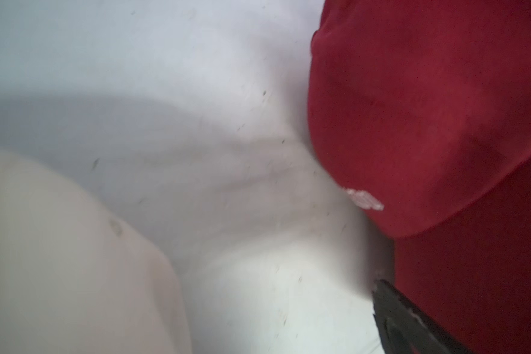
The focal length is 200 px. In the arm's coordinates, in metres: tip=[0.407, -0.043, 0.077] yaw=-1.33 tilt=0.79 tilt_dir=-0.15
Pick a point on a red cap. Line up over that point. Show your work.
Red cap: pixel (478, 74)
Where the gripper would land: (248, 272)
Error right in the image: about 0.053 m
Error up in the image: about 0.077 m
Image right, in the arm's axes = (cos(yaw), sin(yaw)) = (cos(-1.33), sin(-1.33)) = (0.238, -0.971)
Image up, in the arm's axes = (-sin(yaw), cos(yaw)) = (0.971, 0.238)
Move = error right * image right + error up * image up = 0.053 * (0.238, -0.971) + 0.077 * (0.971, 0.238) = (0.087, -0.033) m
Goal = tip + move = (0.407, -0.043) + (0.087, -0.033) = (0.494, -0.076) m
Distance to move = sqrt(0.087^2 + (-0.033)^2) = 0.093 m
Lined up before moving (within 0.02 m)? 0.093 >= 0.02, so no
